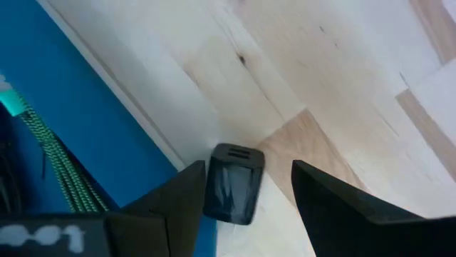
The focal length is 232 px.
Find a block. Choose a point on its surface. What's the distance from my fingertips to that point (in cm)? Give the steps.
Where the fingertips would meet: at (251, 170), depth ~ 11.0 cm
Block: at (233, 183), depth ~ 12.9 cm
Ahead = object depth - fingertip depth = 12.9 - 11.0 = 1.9 cm
Right of the fingertips ~ -0.8 cm
Down from the fingertips ~ 1.1 cm
Distance = sqrt(ahead**2 + right**2 + down**2) = sqrt(1.9**2 + (-0.8)**2 + 1.1**2) = 2.3 cm
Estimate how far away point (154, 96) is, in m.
0.159
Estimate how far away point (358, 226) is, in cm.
6.1
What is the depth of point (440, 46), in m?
0.125
